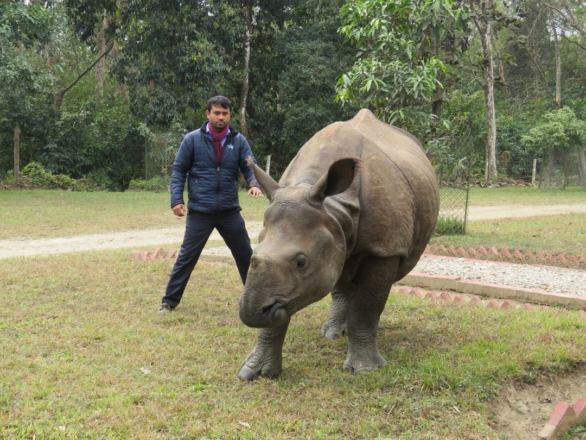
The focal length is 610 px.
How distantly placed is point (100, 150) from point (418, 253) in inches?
841

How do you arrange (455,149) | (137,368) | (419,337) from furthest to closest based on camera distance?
(455,149) > (419,337) > (137,368)

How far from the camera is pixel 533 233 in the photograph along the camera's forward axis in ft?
40.9

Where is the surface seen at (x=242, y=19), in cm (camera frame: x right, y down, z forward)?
(-198, -789, 2412)

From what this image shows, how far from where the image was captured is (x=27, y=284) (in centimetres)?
743

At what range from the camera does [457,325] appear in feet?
19.5

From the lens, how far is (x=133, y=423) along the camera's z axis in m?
3.81

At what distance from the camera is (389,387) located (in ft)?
14.6

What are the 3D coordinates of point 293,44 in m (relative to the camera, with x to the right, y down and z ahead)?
(0.01, -7.07, 24.77)

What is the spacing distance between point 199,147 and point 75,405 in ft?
10.0

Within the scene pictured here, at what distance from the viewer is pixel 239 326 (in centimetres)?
605

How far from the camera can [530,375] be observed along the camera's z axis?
4.66 metres

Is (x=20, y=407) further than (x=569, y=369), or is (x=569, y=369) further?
(x=569, y=369)

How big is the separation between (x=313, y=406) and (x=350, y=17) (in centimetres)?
872

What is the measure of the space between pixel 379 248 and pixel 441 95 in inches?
304

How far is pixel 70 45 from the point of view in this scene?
33.8m

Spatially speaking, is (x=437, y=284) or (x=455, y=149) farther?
(x=455, y=149)

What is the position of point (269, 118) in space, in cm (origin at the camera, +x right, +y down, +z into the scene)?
(-103, -441, 2673)

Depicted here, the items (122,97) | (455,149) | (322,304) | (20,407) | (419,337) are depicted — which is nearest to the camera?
(20,407)

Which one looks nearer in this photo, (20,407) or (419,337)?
(20,407)

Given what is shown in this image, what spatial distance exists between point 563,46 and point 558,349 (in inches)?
1475

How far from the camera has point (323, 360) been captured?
5121 mm

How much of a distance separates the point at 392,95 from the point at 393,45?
3.06 feet
